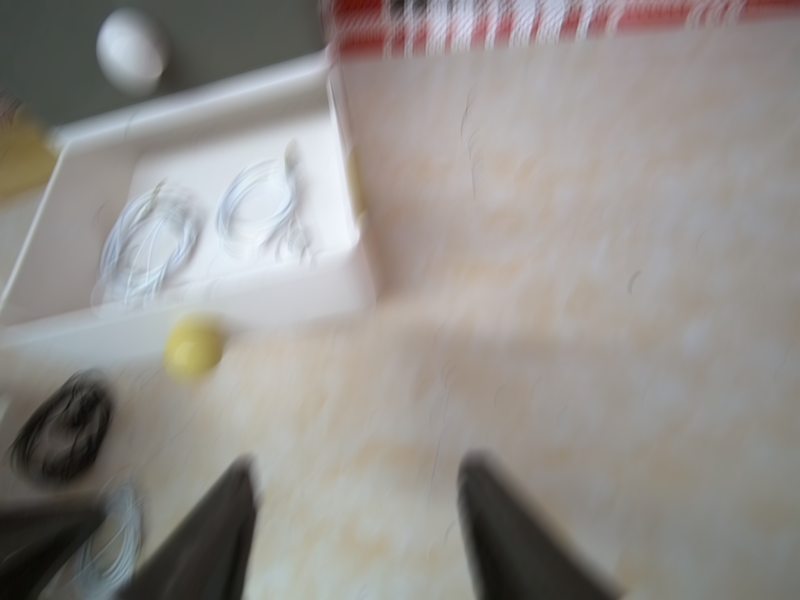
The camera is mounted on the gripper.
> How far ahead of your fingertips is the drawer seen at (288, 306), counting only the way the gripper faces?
9.4 cm.
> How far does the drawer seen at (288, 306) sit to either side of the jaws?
3.7 cm left.
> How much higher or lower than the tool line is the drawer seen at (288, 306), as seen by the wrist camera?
0.3 cm up.
